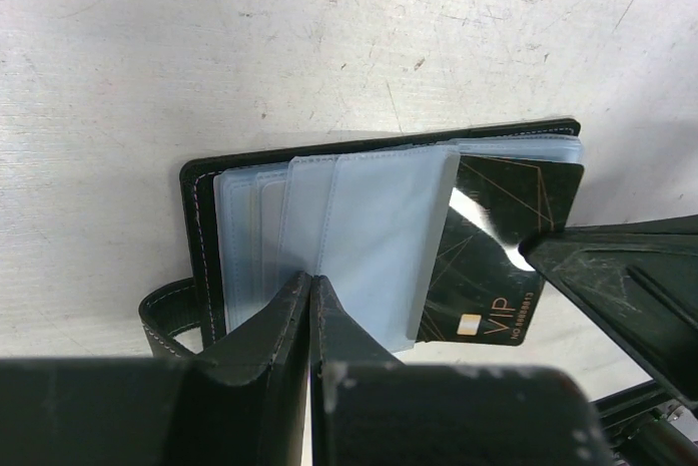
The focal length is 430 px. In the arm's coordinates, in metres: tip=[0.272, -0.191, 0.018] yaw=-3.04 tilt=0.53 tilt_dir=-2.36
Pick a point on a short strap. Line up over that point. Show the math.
Short strap: at (169, 310)
Going straight down, the gripper lands at: (297, 262)
Offset right in the picture ≈ -0.046 m
Offset up in the picture ≈ -0.002 m
Picture right, in the arm's axes = (cos(yaw), sin(yaw)) = (cos(-3.04), sin(-3.04)) = (-0.995, -0.101)
Picture up, in the arm's axes = (-sin(yaw), cos(yaw)) = (0.101, -0.995)
Move = offset right × picture right + offset up × picture up = -0.046 × (-0.995, -0.101) + (-0.002) × (0.101, -0.995) = (0.046, 0.007) m
New position = tip + move = (0.272, -0.191) + (0.046, 0.007) = (0.318, -0.184) m
Length of the move = √(0.046² + 0.007²) = 0.047 m
Lined up to begin with (within 0.02 m)? 0.047 ≥ 0.02, so no
